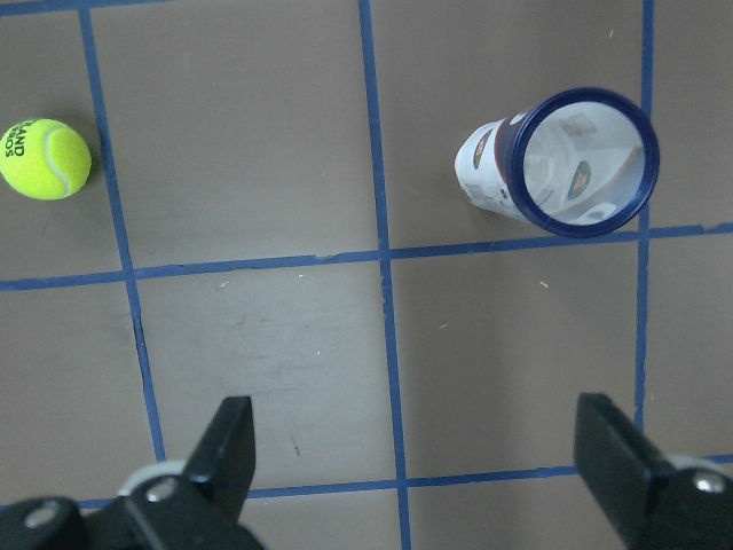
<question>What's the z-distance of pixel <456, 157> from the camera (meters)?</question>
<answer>0.478 m</answer>
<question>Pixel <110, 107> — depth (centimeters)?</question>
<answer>46.8 cm</answer>
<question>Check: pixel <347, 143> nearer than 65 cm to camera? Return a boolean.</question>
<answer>true</answer>
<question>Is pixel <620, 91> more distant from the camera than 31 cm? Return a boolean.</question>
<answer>true</answer>
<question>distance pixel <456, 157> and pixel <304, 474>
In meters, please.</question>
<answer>0.346 m</answer>
